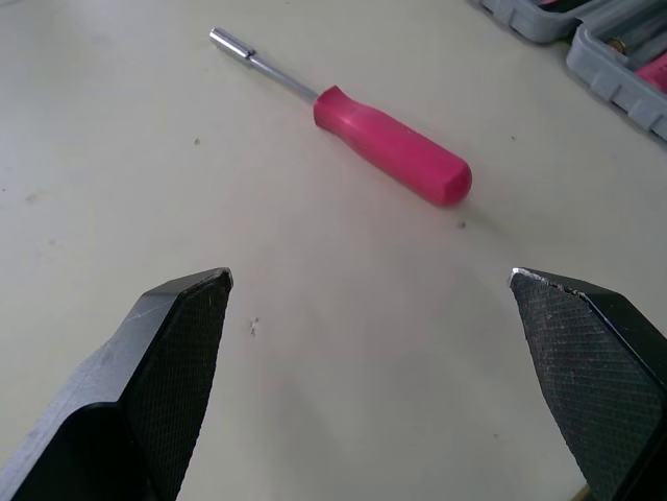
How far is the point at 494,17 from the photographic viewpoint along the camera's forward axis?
0.855ft

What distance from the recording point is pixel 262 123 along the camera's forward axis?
0.215 m

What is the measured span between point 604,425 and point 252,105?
0.207 meters

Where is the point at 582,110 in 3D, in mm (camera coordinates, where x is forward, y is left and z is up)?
(227, -138, 76)

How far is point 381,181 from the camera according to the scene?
0.650ft

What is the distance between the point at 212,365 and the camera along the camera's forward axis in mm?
87

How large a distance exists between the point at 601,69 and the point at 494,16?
0.078 metres

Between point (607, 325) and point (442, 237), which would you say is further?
point (442, 237)

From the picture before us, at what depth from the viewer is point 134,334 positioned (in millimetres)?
65

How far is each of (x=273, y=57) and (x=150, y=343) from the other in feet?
0.712

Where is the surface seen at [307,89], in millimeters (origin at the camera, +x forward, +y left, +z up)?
(223, 14, 86)

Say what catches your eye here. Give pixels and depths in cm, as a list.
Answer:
- screwdriver [390,145]: 19.2 cm

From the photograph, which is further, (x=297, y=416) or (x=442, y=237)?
(x=442, y=237)

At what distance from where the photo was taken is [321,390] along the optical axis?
0.472ft

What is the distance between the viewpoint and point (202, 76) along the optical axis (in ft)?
0.760

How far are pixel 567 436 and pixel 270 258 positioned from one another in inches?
4.97

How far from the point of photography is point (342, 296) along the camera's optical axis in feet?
0.554

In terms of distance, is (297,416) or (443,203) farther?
(443,203)
